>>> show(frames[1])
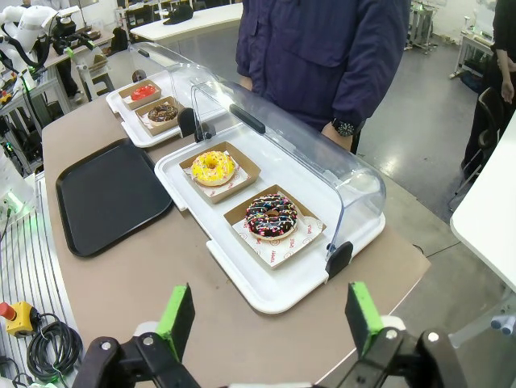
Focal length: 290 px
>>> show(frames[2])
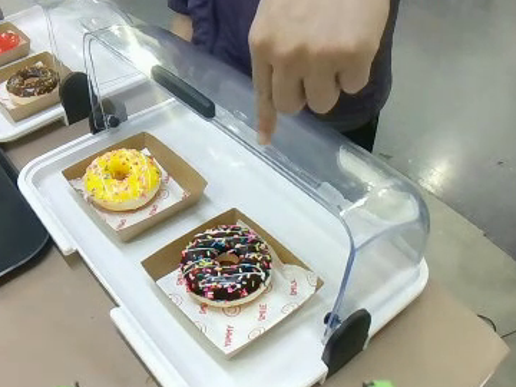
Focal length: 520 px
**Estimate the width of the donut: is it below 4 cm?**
No

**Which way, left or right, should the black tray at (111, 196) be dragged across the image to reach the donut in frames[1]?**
Right

